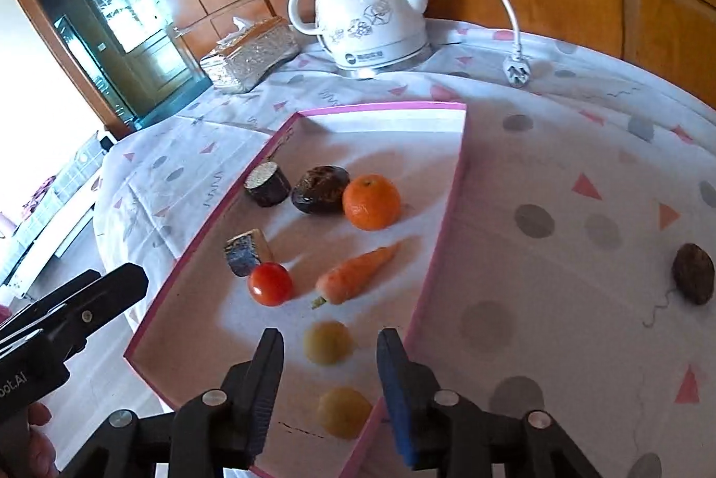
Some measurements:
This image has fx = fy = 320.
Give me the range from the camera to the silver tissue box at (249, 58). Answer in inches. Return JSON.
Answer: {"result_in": 20.2}
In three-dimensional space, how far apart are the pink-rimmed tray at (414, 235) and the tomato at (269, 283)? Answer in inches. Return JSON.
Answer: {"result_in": 4.0}
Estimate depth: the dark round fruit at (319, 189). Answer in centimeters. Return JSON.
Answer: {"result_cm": 23.6}
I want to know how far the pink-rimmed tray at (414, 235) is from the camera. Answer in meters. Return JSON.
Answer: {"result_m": 0.210}
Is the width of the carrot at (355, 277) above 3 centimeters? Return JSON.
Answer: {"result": false}
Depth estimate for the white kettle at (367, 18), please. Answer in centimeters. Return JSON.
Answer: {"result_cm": 32.3}
